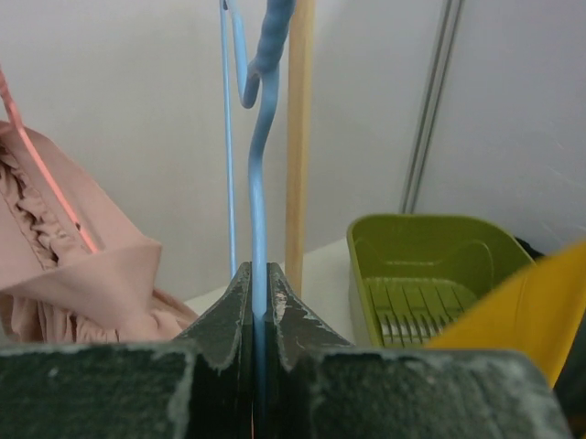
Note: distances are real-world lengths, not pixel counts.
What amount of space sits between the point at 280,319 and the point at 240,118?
23.09 inches

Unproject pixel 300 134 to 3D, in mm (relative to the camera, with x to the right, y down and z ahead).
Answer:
(8, -97, 456)

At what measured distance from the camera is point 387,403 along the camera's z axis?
0.031m

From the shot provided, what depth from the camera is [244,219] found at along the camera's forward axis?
74.3 centimetres

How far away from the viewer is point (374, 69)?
2.503 ft

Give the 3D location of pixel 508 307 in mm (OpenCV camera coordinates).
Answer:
(136, 56, 258)

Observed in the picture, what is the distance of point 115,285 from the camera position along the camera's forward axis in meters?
0.250

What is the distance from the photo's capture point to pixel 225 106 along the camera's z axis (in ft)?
2.017

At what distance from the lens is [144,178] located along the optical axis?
1.942 feet

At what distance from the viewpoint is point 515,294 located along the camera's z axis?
0.258 m

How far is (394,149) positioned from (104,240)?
0.741 meters

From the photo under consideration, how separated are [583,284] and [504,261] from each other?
1.673 feet

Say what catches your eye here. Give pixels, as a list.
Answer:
- bare blue hanger [257, 201]

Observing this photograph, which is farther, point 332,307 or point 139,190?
point 332,307

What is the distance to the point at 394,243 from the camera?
0.757m

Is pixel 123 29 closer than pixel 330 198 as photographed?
Yes

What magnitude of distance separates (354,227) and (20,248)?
1.719 feet

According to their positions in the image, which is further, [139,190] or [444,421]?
[139,190]
